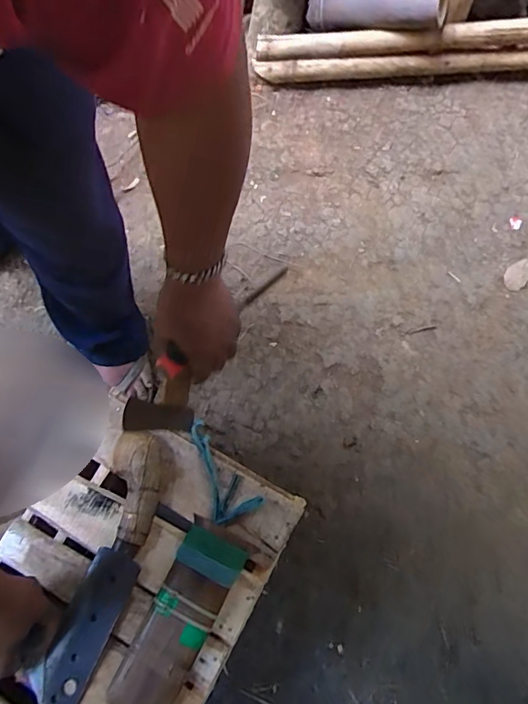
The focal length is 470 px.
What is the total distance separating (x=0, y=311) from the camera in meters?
1.09

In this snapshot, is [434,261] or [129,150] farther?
[129,150]

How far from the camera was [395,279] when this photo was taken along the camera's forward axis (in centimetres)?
101.4

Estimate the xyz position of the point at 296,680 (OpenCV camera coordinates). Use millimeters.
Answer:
(55, 557, 747)

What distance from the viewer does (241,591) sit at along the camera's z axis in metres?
0.62

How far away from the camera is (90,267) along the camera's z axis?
62.8 centimetres

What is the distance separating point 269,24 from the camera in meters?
1.15

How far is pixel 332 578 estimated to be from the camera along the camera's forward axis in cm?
81.2

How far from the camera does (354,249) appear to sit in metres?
1.04

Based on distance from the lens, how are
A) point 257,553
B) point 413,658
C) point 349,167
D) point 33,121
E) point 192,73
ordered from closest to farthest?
1. point 192,73
2. point 33,121
3. point 257,553
4. point 413,658
5. point 349,167

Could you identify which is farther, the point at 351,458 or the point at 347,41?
the point at 347,41

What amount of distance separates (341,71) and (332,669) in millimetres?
1263

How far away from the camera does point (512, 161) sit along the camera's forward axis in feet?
3.62

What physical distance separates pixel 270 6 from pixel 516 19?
544mm

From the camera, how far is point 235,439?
89.6 centimetres

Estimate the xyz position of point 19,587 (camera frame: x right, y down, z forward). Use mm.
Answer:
(-283, 273, 521)

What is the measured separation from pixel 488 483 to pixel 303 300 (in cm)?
50.9

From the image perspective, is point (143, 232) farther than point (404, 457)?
Yes

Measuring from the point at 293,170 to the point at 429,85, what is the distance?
0.39 meters

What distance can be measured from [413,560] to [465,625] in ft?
0.44

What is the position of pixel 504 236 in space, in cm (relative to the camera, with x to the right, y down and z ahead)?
(53.0, -24.9, 105.1)

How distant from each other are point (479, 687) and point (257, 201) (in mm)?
1055

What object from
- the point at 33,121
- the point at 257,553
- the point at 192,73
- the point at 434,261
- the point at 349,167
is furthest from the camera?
the point at 349,167
